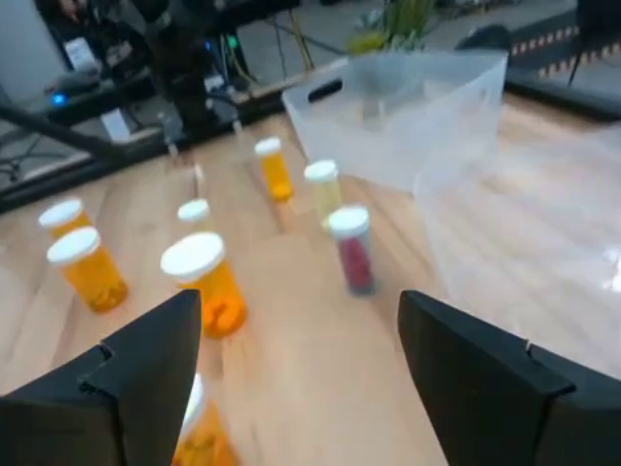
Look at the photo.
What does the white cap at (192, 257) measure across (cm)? 4.4 centimeters.
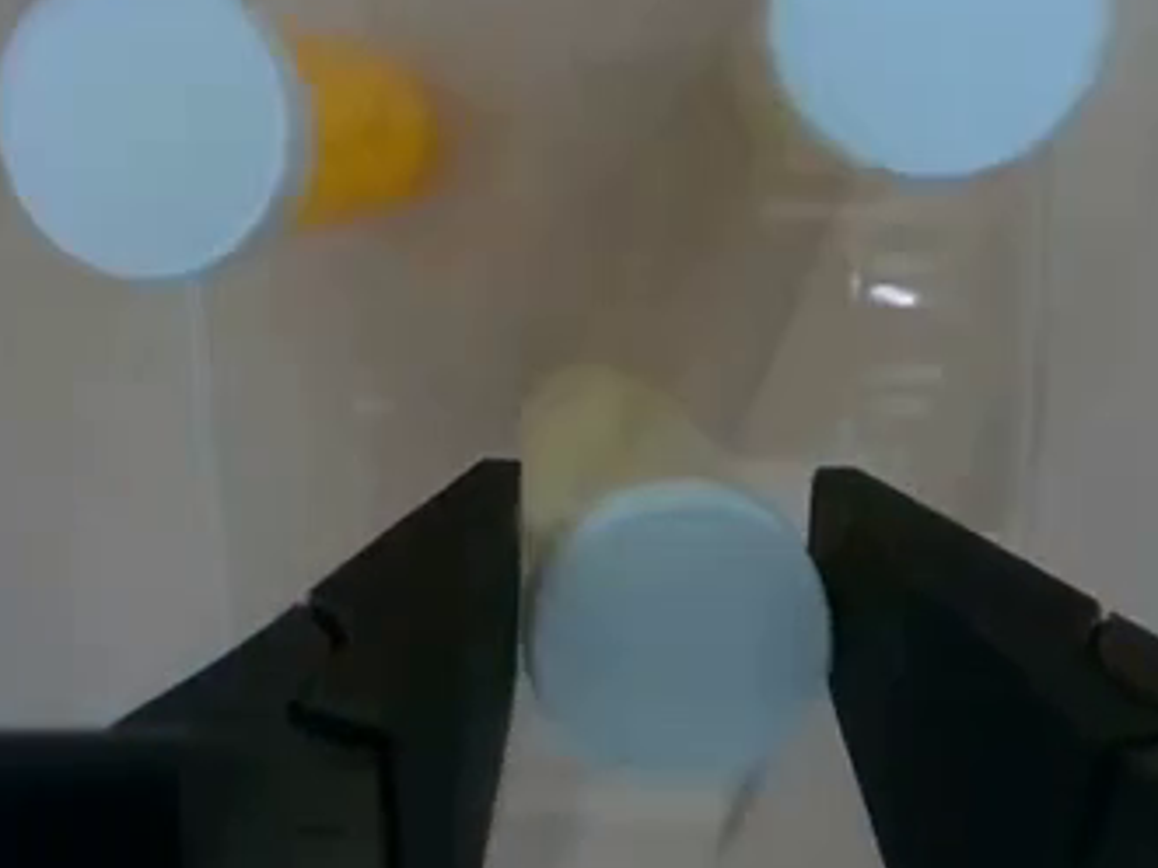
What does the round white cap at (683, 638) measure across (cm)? 2.5 centimeters.
